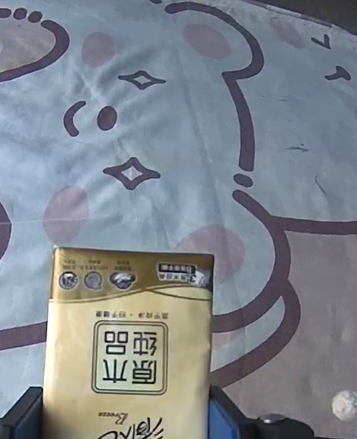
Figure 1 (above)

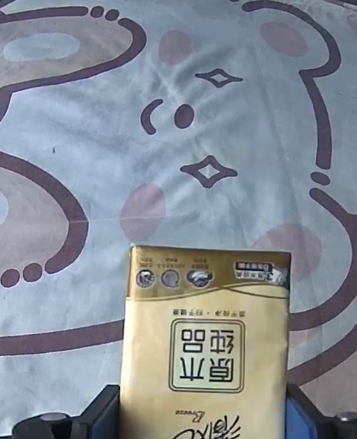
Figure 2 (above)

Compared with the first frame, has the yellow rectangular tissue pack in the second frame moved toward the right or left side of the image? right
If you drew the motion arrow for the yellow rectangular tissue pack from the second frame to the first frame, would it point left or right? left
